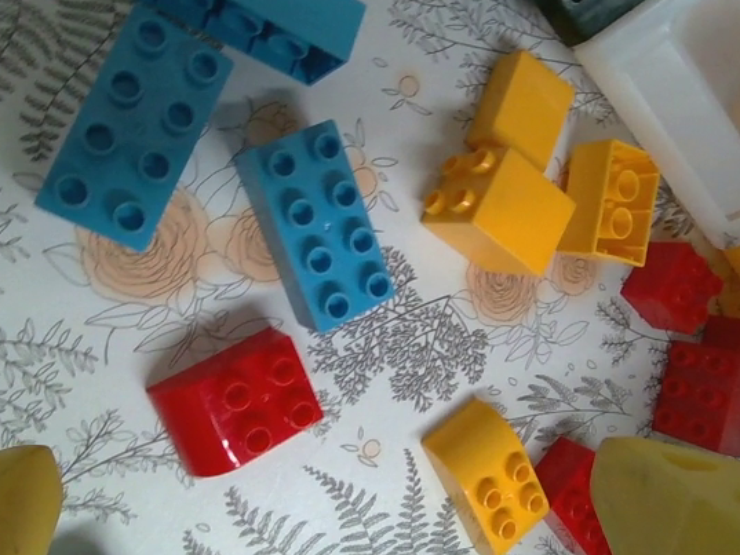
> Filling the blank in 'the red lego at [241, 402] is to the ___ of the yellow brick at [482, 467]', which word makes it true, right or left?
Left
> If x increases rightward in the image, is the image x of the red lego at [241, 402] minus the image x of the yellow brick at [482, 467] positive or negative?
Negative
> Which way should the longer blue brick at [146, 110] slide to get farther from the centre of the photo, right or left?
Left
> Suppose the longer blue brick at [146, 110] gets bumped rightward in the photo. Does that move it toward the centre?
Yes
> If the robot must leave behind whichever item appears nearer the bottom of the photo, which of the red lego at [241, 402] or the longer blue brick at [146, 110] does it take?
The longer blue brick
